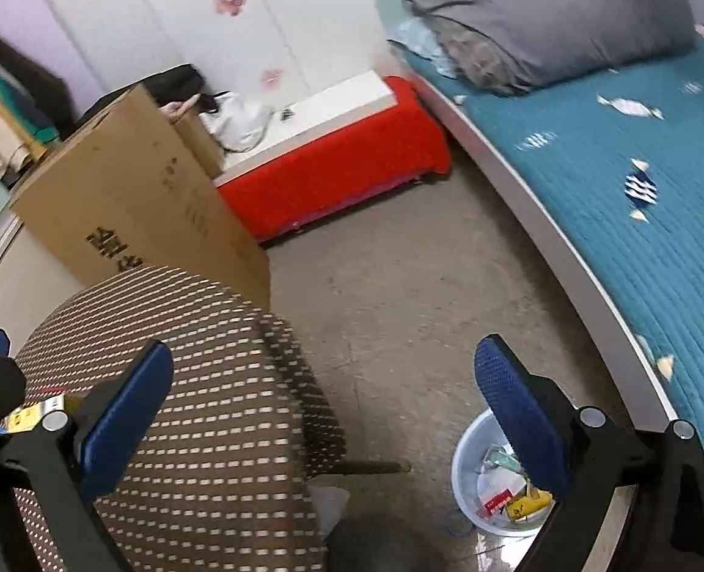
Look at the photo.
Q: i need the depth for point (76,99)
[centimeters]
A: 106.9 cm
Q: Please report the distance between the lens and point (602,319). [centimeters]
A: 51.0 cm
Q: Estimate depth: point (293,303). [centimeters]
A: 128.1 cm
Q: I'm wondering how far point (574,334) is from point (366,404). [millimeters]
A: 570 mm
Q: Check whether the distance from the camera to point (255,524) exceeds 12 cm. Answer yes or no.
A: yes
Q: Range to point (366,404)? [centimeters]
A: 96.9 cm
